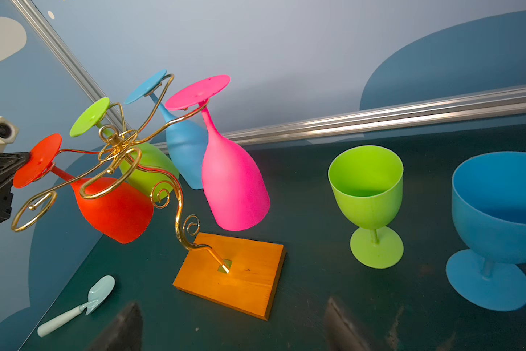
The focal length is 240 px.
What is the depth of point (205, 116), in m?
0.272
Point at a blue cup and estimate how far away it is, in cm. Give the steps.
Position in the image: (513, 196)
Edge pixels: (506, 310), (517, 152)
Apparent size = sqrt((517 - 506)^2 + (310 - 152)^2) = 158 px
Real size: about 18.0 cm
Depth = focal length * real size / apparent size = 240 * 18.0 / 158 = 27.3 cm
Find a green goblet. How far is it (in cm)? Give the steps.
Position in the image: (365, 171)
Edge pixels: (365, 145), (365, 265)
Apparent size = 265 - 145 = 120 px
Real size: about 18.3 cm
Depth = focal length * real size / apparent size = 240 * 18.3 / 120 = 36.6 cm
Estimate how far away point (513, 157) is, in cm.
24.5
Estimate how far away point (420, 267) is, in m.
0.352
